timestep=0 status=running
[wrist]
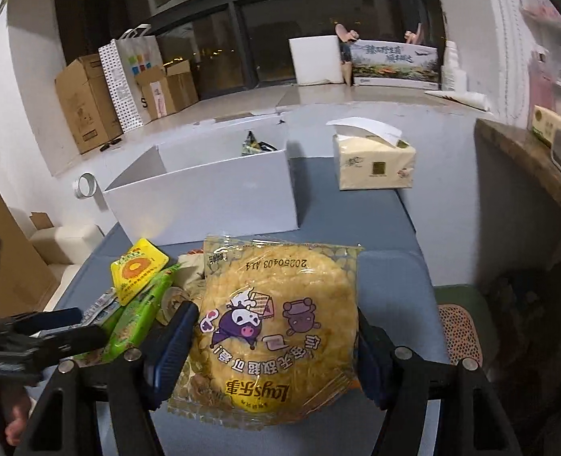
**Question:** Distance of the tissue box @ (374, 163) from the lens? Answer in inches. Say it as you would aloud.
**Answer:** Fifteen inches

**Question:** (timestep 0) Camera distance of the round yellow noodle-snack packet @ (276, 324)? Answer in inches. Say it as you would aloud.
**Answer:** Four inches

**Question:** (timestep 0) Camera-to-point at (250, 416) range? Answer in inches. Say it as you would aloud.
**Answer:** Three inches

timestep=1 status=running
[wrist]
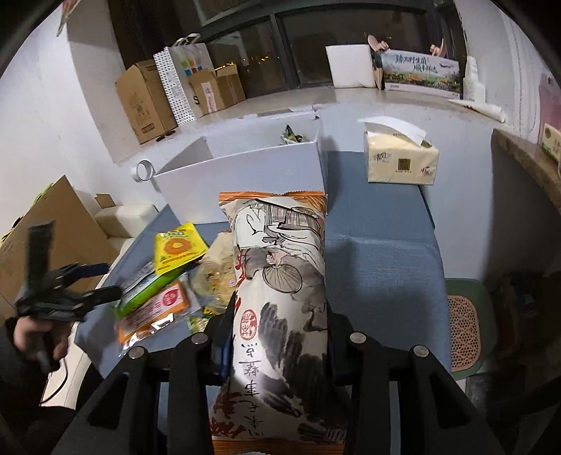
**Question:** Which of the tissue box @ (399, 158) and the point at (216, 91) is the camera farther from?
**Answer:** The point at (216, 91)

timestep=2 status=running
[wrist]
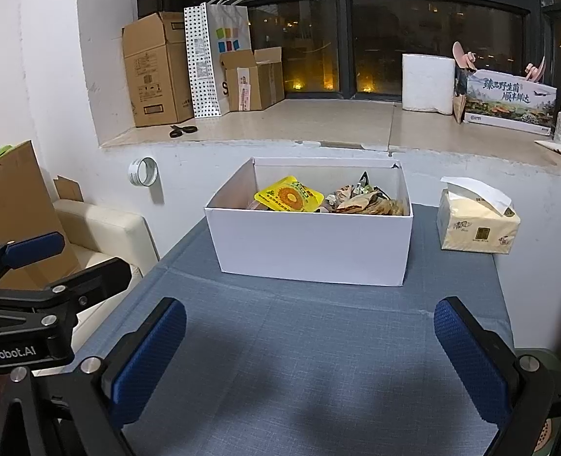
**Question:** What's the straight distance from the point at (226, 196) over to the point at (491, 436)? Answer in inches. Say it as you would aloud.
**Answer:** Twenty inches

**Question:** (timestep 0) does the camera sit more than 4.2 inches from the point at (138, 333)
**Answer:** Yes

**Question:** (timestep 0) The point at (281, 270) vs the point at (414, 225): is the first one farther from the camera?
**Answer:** No

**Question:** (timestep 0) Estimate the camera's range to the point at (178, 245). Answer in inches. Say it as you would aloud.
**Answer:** Fourteen inches

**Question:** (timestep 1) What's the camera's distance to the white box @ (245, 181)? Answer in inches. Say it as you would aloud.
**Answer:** Twelve inches

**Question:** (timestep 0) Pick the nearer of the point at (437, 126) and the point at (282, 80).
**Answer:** The point at (437, 126)

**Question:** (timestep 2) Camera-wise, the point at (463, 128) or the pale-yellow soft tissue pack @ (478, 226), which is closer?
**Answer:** The pale-yellow soft tissue pack @ (478, 226)

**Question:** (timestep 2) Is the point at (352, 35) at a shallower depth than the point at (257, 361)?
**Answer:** No

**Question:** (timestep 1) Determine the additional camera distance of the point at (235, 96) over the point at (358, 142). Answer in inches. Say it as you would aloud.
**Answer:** Fifteen inches

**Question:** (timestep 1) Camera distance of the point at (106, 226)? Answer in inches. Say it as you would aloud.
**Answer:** Forty inches

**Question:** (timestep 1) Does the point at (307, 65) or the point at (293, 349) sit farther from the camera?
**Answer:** The point at (307, 65)

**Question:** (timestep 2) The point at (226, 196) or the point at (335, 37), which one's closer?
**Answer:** The point at (226, 196)

